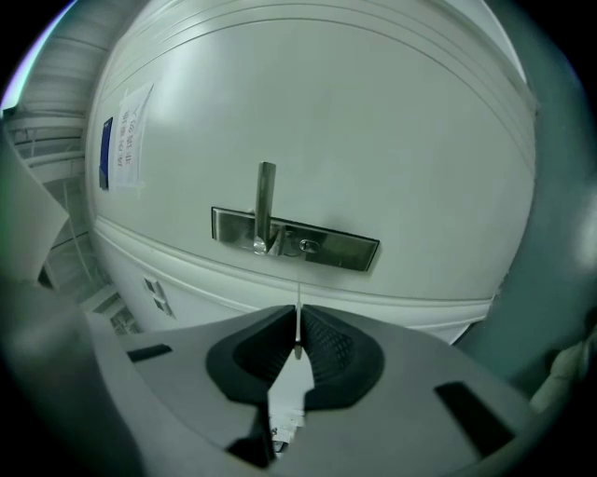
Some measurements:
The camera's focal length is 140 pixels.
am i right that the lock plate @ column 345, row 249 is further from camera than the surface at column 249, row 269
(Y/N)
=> N
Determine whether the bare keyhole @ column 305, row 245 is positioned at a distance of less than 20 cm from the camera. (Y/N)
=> N
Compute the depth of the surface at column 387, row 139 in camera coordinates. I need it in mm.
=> I'd say 185 mm.
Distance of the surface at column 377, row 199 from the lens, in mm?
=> I'd estimate 226 mm.
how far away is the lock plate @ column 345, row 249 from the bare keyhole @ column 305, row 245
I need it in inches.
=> 3.0 in
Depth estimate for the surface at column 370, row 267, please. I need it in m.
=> Approximately 0.280 m.
